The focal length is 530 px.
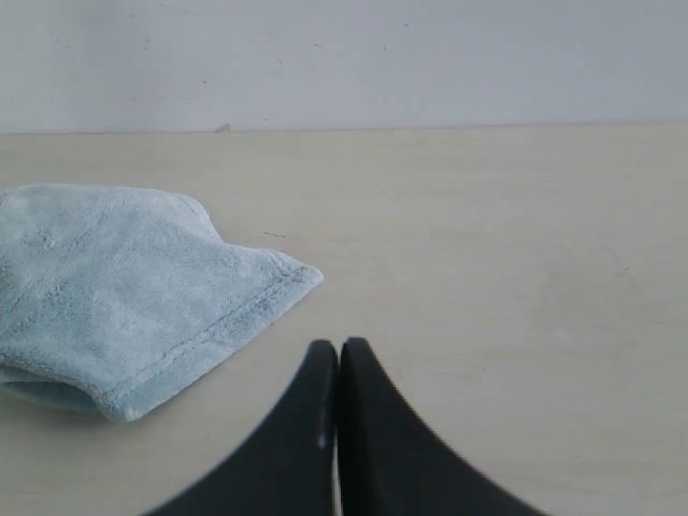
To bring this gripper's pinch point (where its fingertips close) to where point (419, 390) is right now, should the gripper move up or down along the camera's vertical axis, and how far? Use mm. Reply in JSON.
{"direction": "down", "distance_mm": 66}

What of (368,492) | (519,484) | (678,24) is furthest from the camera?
(678,24)

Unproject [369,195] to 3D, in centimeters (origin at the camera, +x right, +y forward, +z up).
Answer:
(2.8, 54.2, 4.1)

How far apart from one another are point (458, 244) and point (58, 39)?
0.534 meters

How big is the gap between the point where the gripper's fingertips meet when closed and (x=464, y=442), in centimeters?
21.5

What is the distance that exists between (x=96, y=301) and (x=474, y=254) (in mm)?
304

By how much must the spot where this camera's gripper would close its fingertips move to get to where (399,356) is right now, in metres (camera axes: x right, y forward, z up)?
(0.039, 0.239, -0.050)

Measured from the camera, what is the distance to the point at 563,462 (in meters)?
0.291

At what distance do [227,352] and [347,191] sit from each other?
0.773 ft

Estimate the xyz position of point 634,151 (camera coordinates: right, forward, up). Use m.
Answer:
(0.324, 0.592, 0.093)

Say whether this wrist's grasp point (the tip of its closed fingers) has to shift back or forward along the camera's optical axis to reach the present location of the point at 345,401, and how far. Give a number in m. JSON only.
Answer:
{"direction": "back", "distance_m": 0.024}

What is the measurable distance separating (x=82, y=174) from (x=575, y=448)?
562 mm

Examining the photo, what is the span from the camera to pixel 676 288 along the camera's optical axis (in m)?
0.403

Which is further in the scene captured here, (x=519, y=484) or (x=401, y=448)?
(x=519, y=484)

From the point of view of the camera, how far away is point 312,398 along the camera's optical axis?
8.9cm

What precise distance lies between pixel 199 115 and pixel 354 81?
0.676ft

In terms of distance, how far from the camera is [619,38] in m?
0.589

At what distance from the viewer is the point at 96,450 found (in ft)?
1.018

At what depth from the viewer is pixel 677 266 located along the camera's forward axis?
1.392 ft

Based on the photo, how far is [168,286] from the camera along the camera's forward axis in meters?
0.427

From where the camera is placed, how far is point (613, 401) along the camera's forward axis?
12.68 inches

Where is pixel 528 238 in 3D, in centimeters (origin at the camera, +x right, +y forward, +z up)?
(16.3, 46.5, -0.2)

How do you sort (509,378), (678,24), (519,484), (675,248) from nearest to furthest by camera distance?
(519,484) → (509,378) → (675,248) → (678,24)

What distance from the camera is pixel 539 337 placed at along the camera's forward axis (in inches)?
14.53

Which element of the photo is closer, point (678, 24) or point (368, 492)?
point (368, 492)

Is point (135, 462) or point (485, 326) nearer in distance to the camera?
point (135, 462)

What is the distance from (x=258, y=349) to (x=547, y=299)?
0.217 m
